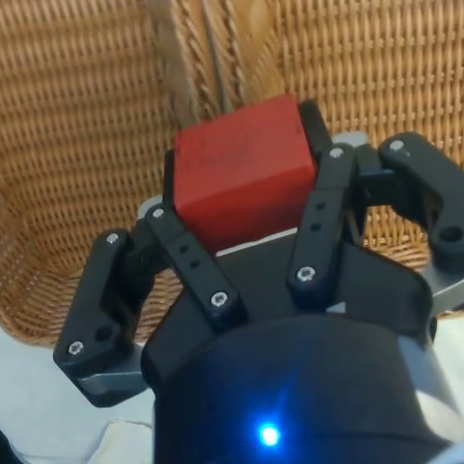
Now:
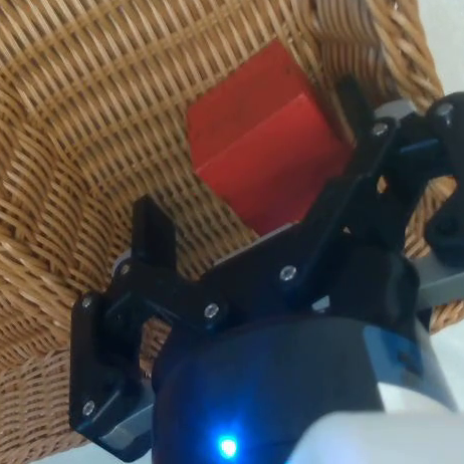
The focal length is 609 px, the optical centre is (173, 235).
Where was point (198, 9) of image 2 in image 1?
[447, 24]
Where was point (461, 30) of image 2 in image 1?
out of view
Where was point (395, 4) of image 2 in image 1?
out of view
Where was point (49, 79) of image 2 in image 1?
[313, 38]
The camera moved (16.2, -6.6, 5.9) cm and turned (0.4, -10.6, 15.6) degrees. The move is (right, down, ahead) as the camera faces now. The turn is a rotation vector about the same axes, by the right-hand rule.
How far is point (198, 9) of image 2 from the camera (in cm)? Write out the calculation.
Same point in image 1: (447, 24)
Lens distortion: small
Corrected for the turn = (447, 24) rotated by (-0.4, 10.6, -15.6) degrees = (517, -80)
Shift in x = 517 - 198 = 319 px
Pixels from centre = 517 - 173 = 344 px
Depth = (focal length × move right - pixels from centre × move ahead) / shift = (609 × 16.2 - 344 × 5.9) / 319 = (9865.8 - 2029.6) / 319 = 7836.2 / 319 = 24.6 cm
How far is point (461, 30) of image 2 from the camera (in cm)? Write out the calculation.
Same point in image 1: out of view, so can't triangulate
Depth by eye ≈ 25.9 cm
